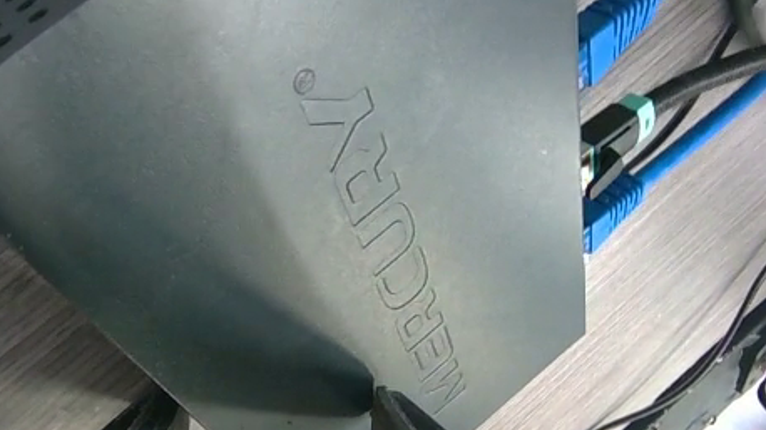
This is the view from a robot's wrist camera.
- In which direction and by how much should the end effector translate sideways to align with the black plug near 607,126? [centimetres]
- 8.1 cm to the right.
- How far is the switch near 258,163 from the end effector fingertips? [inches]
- 2.6 in.
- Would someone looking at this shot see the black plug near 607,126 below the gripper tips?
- No.
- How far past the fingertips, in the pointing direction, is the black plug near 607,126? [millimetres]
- 55 mm.
